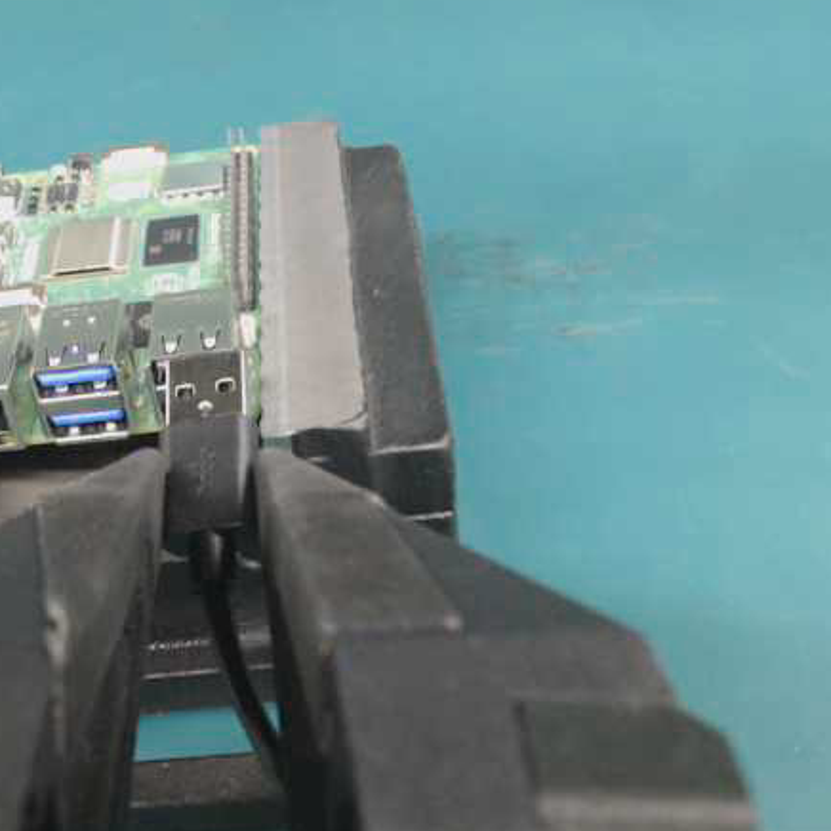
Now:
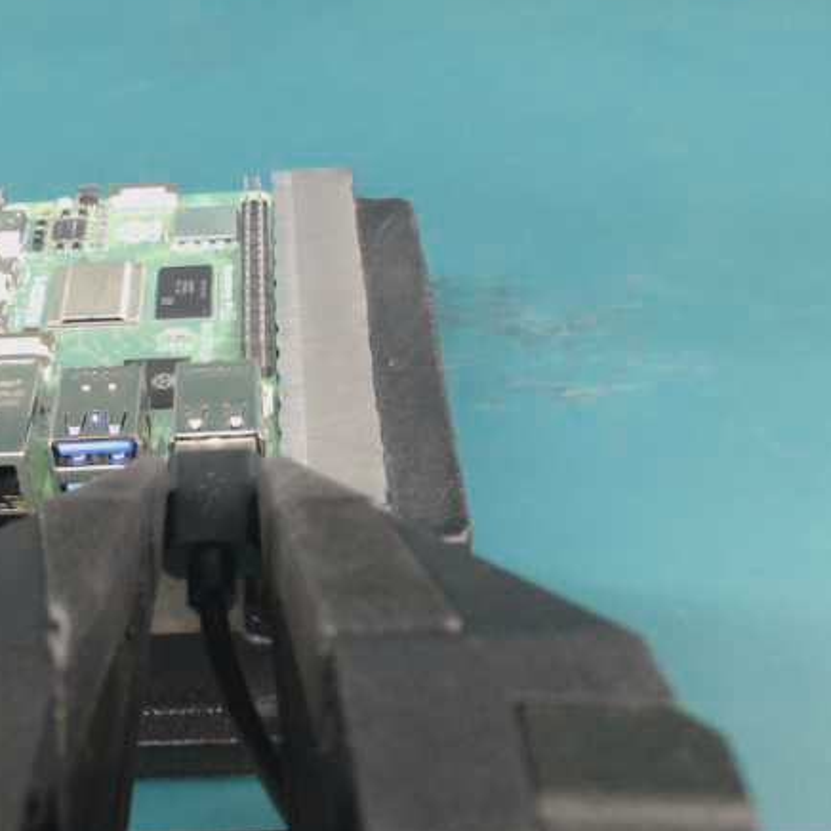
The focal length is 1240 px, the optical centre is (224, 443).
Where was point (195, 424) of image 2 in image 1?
[170, 347]
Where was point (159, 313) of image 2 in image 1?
[146, 261]
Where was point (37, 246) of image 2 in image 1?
[31, 211]
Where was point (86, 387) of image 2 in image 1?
[67, 322]
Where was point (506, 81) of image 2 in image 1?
[507, 47]
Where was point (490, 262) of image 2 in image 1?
[493, 215]
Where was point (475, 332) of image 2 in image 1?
[478, 282]
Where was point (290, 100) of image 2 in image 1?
[295, 81]
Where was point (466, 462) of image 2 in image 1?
[469, 402]
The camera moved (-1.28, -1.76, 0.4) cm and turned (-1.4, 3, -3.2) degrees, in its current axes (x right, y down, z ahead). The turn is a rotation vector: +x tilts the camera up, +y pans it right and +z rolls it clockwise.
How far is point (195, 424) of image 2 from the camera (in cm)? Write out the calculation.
Same point in image 1: (170, 347)
Lens distortion: small
Corrected for the turn = (170, 347) rotated by (1.4, -3, 3.2) degrees = (111, 311)
Shift in y = 311 - 424 = -113 px
Pixels from centre = 311 - 443 = -132 px
Depth = (focal length * move down - pixels from centre * move ahead) / shift = (1240 * (-1.76) - (-132) * 0.4) / (-113) = (-2182.4 - (-52.8)) / (-113) = -2129.6 / (-113) = 18.8 cm
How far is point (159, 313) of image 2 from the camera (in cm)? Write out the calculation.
Same point in image 1: (146, 261)
Lens distortion: small
Corrected for the turn = (146, 261) rotated by (1.4, -3, 3.2) degrees = (91, 223)
Shift in y = 223 - 313 = -90 px
Pixels from centre = 223 - 443 = -220 px
Depth = (focal length * move down - pixels from centre * move ahead) / shift = (1240 * (-1.76) - (-220) * 0.4) / (-90) = (-2182.4 - (-88)) / (-90) = -2094.4 / (-90) = 23.3 cm
